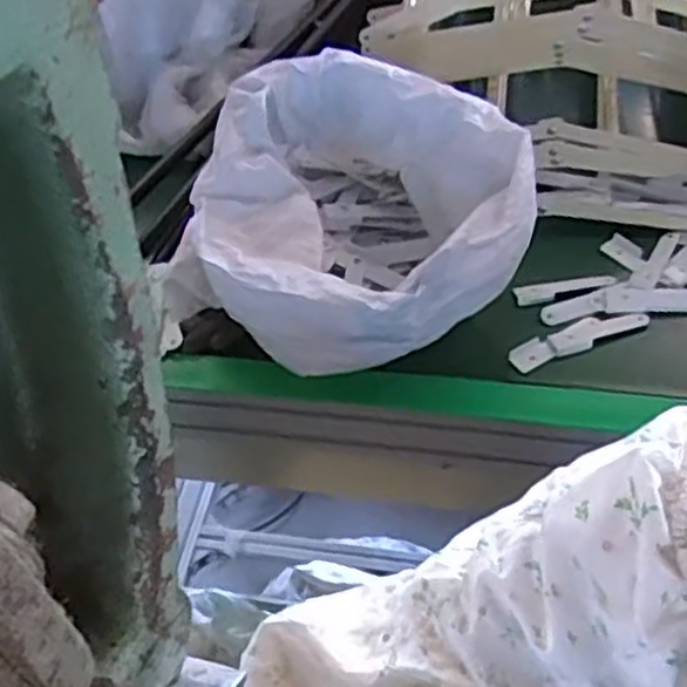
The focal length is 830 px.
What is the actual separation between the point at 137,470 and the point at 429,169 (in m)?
0.63

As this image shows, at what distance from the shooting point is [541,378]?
0.74m

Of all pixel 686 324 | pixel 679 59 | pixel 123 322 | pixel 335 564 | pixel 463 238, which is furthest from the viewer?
pixel 335 564

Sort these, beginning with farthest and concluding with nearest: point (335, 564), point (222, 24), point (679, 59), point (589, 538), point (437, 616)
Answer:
point (335, 564)
point (222, 24)
point (679, 59)
point (437, 616)
point (589, 538)

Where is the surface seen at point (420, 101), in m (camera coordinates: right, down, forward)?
(0.068, -0.210, 0.747)

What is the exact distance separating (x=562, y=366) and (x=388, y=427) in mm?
166

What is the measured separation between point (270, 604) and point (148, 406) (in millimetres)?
1238

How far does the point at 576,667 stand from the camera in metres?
0.33

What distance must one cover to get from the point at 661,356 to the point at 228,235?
15.82 inches

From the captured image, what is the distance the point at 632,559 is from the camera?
0.31m

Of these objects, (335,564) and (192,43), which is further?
(335,564)

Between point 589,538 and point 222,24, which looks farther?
point 222,24

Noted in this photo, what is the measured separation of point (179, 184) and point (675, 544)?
0.84 m

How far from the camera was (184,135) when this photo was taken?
3.242ft

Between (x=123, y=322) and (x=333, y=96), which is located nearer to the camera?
(x=123, y=322)

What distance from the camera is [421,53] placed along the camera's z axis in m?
0.93

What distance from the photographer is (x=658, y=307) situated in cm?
78.4

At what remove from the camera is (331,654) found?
0.38 metres

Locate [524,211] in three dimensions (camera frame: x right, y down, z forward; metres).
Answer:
(0.151, -0.109, 0.700)

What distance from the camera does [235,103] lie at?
2.563ft

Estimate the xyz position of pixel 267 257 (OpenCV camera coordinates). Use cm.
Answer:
(-6.5, -7.3, 73.0)

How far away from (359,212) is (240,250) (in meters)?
0.16

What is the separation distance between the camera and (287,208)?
747mm
